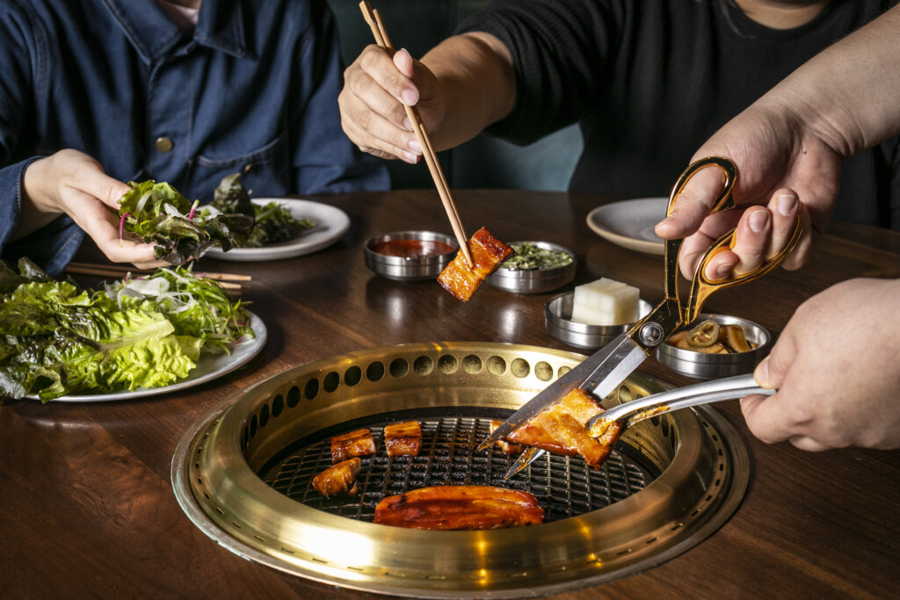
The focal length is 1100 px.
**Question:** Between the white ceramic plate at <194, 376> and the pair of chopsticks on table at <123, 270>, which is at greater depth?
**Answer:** the pair of chopsticks on table

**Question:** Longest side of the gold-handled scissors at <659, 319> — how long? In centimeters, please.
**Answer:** 25.0 cm

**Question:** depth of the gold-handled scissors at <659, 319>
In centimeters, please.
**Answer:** 71.0 cm

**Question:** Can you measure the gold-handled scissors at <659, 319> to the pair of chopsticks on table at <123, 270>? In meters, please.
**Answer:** 0.495 m

